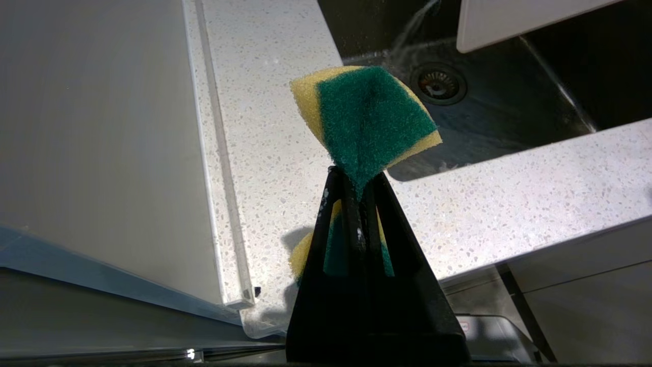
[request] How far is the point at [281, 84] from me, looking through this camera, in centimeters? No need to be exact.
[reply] about 39 centimeters
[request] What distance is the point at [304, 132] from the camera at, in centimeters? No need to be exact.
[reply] about 36 centimeters
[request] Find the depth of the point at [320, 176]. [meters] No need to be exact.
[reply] about 0.34 meters
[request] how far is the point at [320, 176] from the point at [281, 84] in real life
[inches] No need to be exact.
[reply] about 5 inches
